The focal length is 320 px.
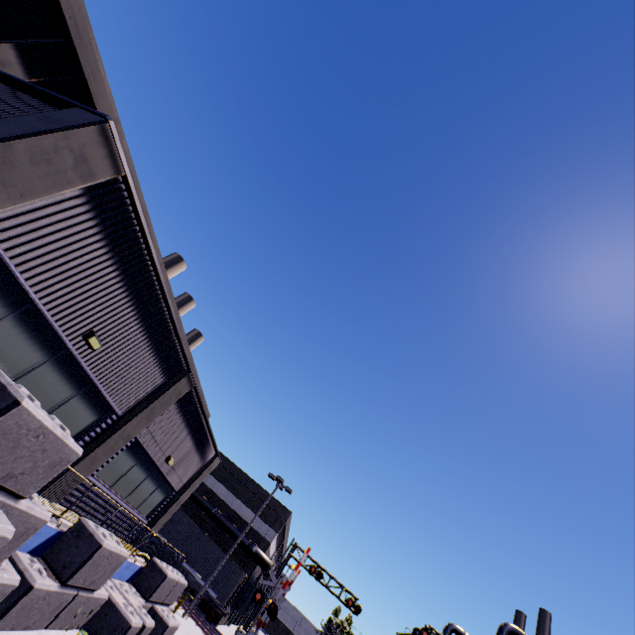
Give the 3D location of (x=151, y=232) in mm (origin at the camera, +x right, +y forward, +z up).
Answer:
(-8383, 16016, 4279)

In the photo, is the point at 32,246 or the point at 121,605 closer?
the point at 32,246

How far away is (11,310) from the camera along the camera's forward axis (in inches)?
245

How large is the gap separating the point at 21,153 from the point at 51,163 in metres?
0.40

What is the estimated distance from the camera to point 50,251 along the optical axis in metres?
6.19

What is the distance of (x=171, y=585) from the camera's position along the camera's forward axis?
13.1 metres

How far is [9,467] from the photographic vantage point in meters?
4.64

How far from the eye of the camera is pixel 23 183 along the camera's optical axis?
5215mm

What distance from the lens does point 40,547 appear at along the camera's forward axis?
7.30m

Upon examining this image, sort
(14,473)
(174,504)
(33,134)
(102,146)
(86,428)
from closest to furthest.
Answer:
(14,473)
(33,134)
(102,146)
(86,428)
(174,504)

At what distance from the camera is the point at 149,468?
12867 mm

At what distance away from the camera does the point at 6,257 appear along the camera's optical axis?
18.6 feet

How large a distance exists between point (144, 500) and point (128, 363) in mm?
8232

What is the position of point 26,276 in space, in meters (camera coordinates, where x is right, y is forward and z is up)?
(-5.55, 6.05, 0.78)

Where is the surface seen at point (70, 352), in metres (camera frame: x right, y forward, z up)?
(-5.89, 7.59, -0.84)

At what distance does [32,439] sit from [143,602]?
438 inches

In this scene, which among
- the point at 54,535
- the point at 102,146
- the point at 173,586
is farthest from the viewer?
the point at 173,586

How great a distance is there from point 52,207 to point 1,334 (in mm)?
2751

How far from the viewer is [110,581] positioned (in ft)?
33.4

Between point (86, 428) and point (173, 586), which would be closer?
point (86, 428)

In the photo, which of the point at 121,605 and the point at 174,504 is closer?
the point at 121,605

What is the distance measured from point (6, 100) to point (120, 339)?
5.58 metres

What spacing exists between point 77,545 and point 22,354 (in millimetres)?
4730
